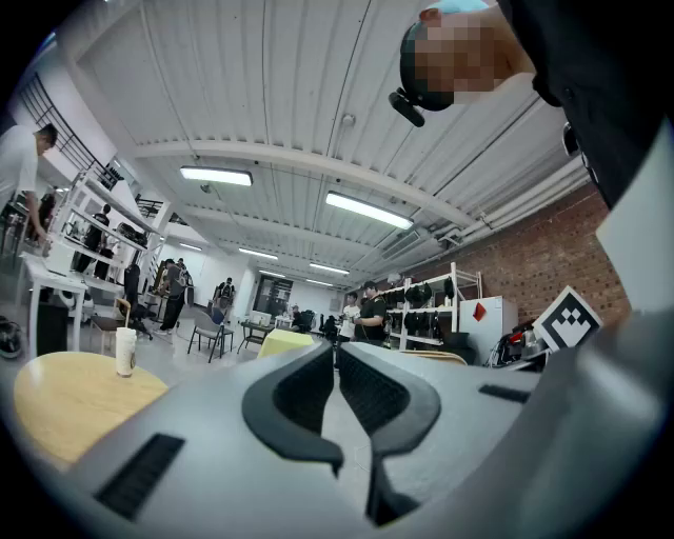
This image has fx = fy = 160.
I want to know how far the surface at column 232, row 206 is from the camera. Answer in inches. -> Around 112.9 in.
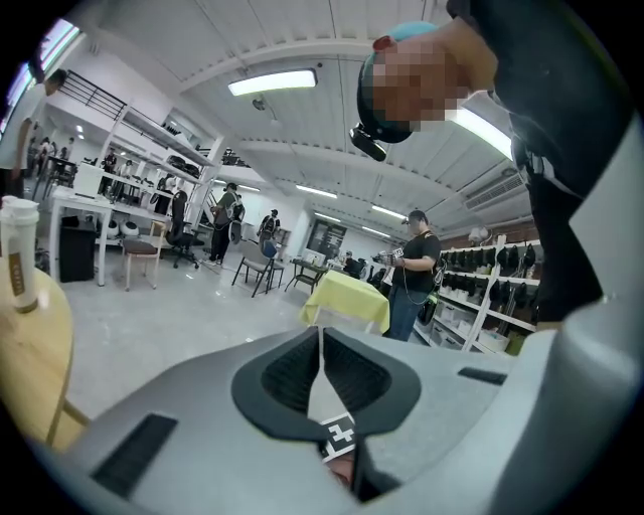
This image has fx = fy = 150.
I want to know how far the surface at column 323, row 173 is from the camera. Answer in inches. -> Around 138.4 in.
